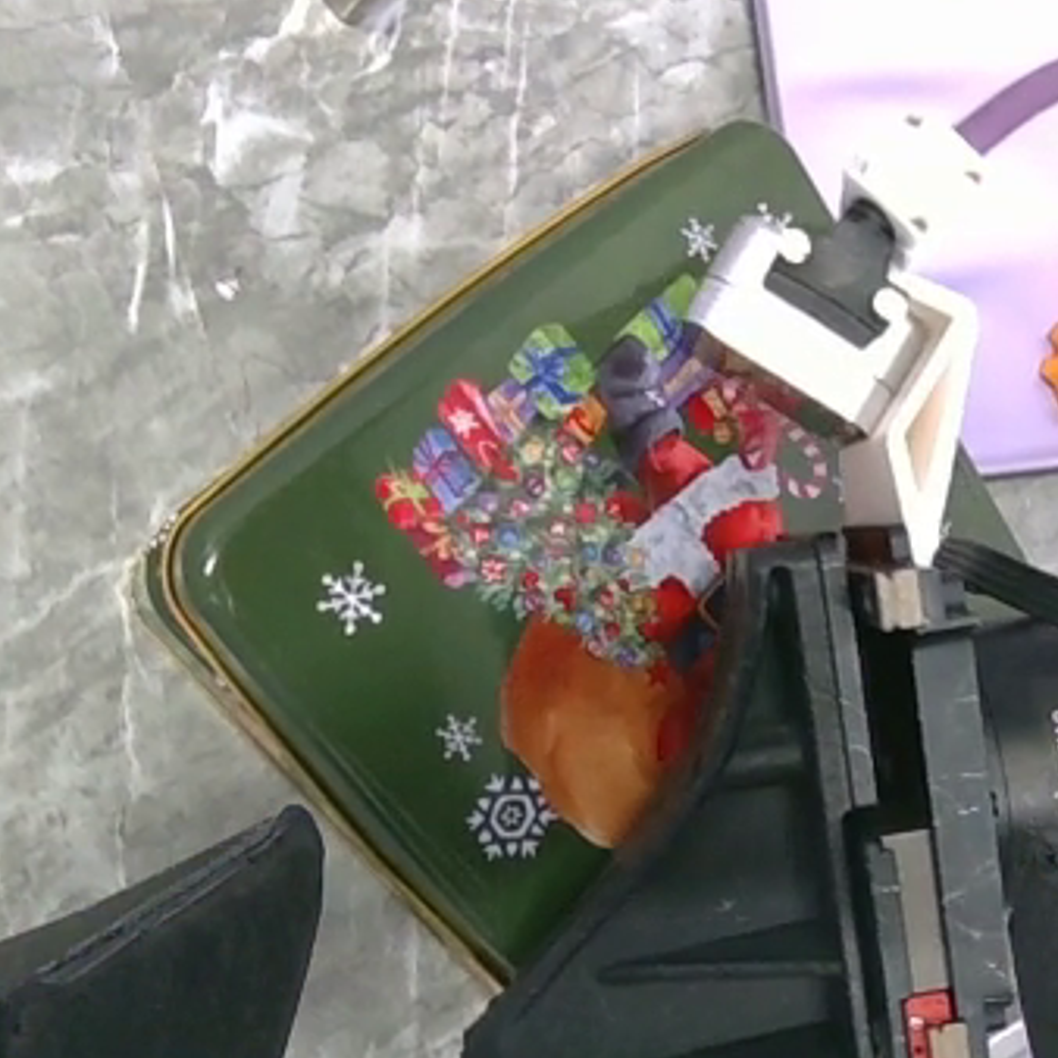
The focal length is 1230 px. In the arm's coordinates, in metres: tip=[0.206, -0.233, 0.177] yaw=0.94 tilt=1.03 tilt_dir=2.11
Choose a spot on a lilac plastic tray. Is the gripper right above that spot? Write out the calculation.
Lilac plastic tray: at (878, 32)
Where the gripper would land: (406, 809)
Gap right in the picture ≈ 0.159 m
Gap up in the picture ≈ 0.228 m
Picture right, in the arm's axes = (cos(yaw), sin(yaw)) = (cos(0.94), sin(0.94)) = (0.590, 0.808)
Picture up, in the arm's axes = (-sin(yaw), cos(yaw)) = (-0.808, 0.590)
Move = gap right × picture right + gap up × picture up = 0.159 × (0.590, 0.808) + 0.228 × (-0.808, 0.590) = (-0.090, 0.263) m
Goal = tip + move = (0.206, -0.233) + (-0.090, 0.263) = (0.116, 0.030) m
Distance to move = √((-0.090)² + 0.263²) = 0.278 m
Lined up (within 0.02 m)? 0.278 ≥ 0.02, so no
